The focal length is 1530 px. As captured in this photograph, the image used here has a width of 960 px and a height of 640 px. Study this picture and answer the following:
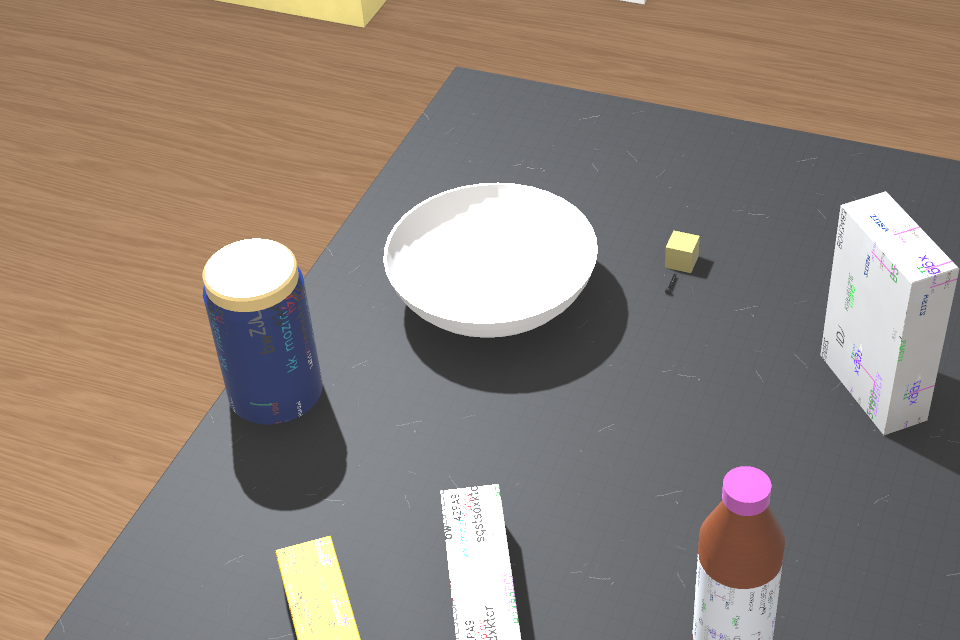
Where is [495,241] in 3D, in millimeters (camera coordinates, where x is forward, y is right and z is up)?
(1403, 14, 72)

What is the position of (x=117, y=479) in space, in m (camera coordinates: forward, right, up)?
(2.499, -0.590, -0.260)

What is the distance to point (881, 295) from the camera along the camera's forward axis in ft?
3.801

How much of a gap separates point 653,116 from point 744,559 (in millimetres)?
673

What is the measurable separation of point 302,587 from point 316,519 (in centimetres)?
10.0

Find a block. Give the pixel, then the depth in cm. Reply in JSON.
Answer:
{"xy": [682, 251], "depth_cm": 136.2}

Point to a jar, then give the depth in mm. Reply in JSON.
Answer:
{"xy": [262, 331], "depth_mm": 1190}

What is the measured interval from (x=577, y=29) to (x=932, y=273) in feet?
7.702

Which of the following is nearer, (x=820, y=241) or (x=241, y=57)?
(x=820, y=241)

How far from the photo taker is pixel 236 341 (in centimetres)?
119.9

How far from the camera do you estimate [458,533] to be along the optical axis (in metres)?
1.122

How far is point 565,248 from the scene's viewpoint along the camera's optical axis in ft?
4.505

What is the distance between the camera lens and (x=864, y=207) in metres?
1.174

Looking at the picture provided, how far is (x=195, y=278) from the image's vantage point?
112.16 inches

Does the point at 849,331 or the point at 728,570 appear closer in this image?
the point at 728,570

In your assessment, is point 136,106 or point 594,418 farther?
point 136,106

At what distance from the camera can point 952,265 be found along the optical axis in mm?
1121

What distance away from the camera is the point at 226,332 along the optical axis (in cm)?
119.7

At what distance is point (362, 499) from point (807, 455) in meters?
0.353
